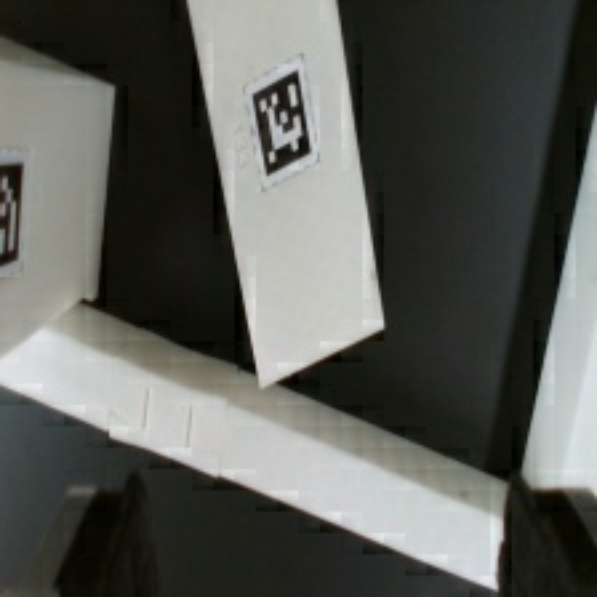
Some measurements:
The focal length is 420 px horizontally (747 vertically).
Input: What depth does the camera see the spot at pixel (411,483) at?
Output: 7.7 in.
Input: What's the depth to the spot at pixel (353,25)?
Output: 7.9 in.
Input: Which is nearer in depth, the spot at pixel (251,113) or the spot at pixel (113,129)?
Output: The spot at pixel (251,113).
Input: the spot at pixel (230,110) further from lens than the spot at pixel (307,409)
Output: No.
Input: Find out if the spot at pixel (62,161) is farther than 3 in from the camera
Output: Yes.
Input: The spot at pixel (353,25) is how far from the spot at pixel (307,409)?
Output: 4.2 in.
